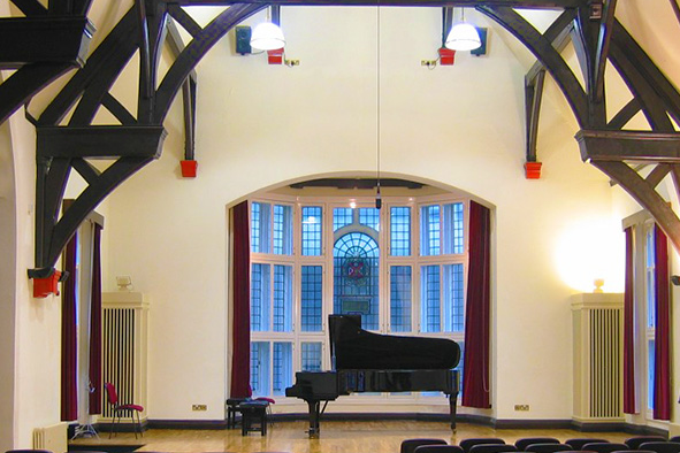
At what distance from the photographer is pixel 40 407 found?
10828 millimetres

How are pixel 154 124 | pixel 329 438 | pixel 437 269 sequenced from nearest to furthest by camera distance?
1. pixel 154 124
2. pixel 329 438
3. pixel 437 269

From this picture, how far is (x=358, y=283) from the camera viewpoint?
661 inches

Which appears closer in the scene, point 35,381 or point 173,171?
point 35,381

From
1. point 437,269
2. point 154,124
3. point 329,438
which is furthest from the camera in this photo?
point 437,269

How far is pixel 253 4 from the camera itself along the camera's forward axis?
410 inches

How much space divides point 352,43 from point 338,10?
50cm

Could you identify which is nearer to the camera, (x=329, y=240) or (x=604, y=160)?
(x=604, y=160)

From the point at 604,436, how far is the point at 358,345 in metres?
3.53

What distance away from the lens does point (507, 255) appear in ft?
47.4

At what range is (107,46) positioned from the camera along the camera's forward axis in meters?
10.5

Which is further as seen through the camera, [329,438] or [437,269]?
[437,269]

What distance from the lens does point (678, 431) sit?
11.5 m

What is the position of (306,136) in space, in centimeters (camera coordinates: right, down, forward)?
(-47, -127, 1441)

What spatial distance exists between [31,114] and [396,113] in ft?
18.4

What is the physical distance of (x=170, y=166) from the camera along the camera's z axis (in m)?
14.4

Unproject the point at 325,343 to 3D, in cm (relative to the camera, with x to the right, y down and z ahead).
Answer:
(-24, 188, 1654)

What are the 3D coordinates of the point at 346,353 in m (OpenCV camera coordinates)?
(0.09, 1.67, 13.50)

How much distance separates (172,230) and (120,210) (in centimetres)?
77

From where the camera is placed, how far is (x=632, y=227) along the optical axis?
13605 millimetres

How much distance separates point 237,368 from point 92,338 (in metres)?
2.61

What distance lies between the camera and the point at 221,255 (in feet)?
47.1

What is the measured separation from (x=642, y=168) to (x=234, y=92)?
18.6 ft
